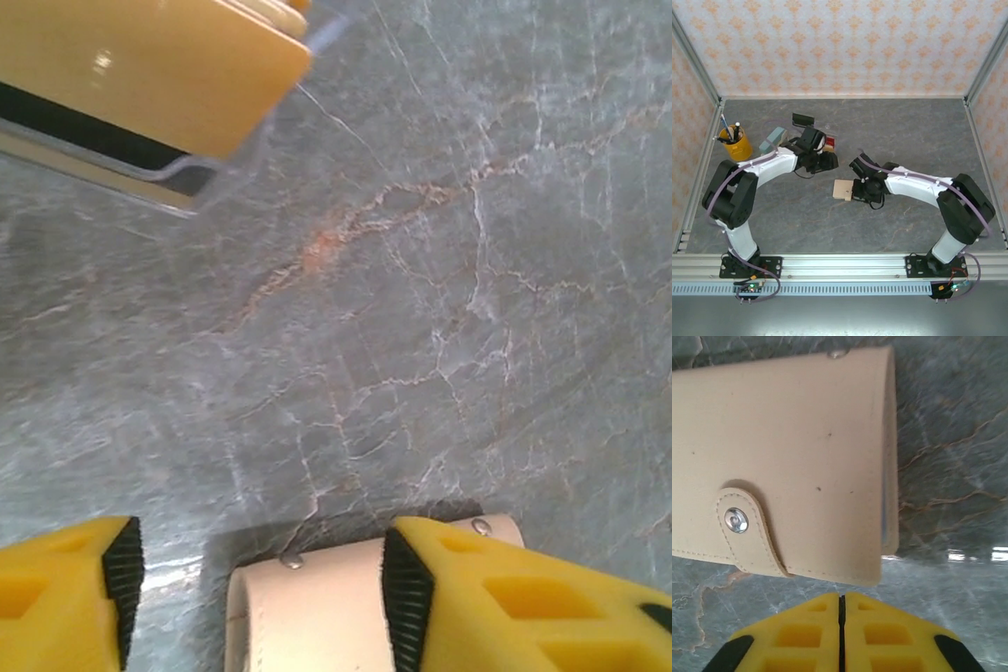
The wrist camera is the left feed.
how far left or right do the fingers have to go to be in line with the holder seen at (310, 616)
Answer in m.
Right 0.014 m.
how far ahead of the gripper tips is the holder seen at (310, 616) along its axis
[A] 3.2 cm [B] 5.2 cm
A
